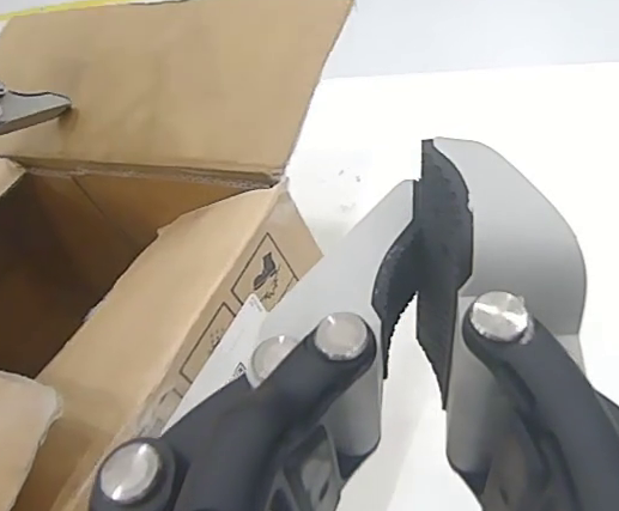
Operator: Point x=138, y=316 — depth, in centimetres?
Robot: About 28.3 centimetres from the camera.
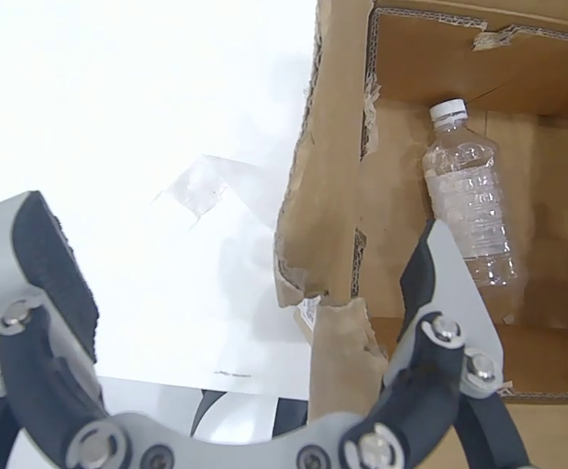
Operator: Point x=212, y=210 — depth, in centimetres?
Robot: About 36.5 centimetres from the camera.
